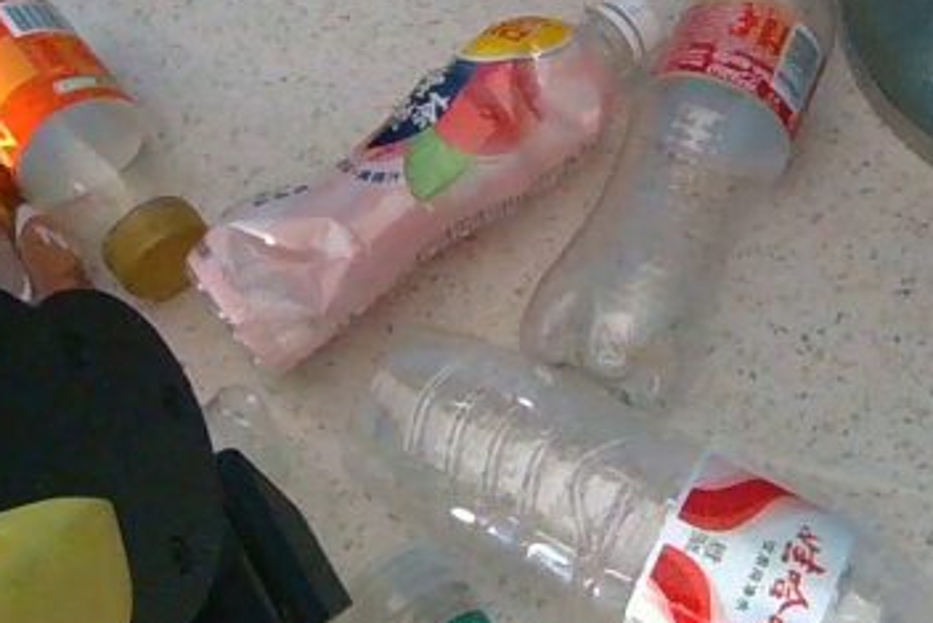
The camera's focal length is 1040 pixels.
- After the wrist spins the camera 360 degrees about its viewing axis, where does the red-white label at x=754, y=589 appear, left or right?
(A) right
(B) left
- (A) right
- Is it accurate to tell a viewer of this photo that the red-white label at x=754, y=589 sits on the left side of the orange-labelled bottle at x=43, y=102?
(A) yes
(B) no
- (B) no
